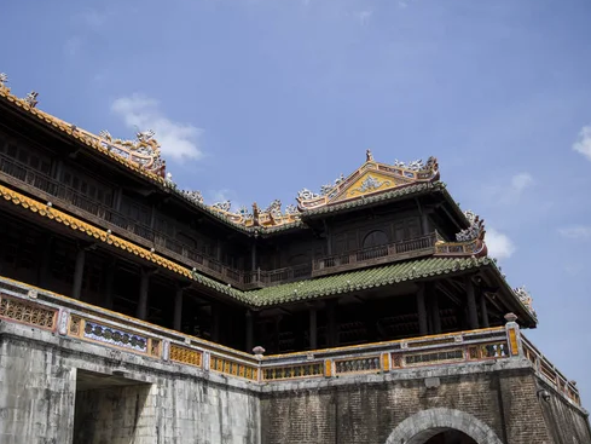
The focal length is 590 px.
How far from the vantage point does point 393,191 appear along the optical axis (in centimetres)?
2437

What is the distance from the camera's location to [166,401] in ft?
49.4

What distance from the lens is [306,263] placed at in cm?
2677

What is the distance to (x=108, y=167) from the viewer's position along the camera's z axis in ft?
67.9

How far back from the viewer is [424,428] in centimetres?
1630

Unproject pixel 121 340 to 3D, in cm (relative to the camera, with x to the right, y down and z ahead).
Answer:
(-423, 288, 1429)

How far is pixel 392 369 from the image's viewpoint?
17402 millimetres

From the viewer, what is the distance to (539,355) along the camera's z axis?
17.1 meters

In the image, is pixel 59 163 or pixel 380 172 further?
pixel 380 172

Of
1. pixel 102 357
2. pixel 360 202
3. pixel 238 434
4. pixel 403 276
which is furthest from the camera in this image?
pixel 360 202

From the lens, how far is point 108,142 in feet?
71.3

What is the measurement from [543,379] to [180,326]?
1225cm

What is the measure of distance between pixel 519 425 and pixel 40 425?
11314 mm

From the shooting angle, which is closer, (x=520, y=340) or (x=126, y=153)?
(x=520, y=340)

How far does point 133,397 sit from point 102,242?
4931 millimetres

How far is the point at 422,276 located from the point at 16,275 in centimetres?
1299

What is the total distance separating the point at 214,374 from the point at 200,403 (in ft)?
3.53

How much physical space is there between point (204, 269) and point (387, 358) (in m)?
9.40

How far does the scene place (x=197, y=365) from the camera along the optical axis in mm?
16692

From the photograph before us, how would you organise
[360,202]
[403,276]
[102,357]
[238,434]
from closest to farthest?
[102,357] < [238,434] < [403,276] < [360,202]

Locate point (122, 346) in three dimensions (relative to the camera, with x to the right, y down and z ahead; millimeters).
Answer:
(-4204, 3030, 14295)

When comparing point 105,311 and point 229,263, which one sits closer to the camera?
point 105,311

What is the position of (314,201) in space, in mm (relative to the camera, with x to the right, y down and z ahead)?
(852, -909, 26366)
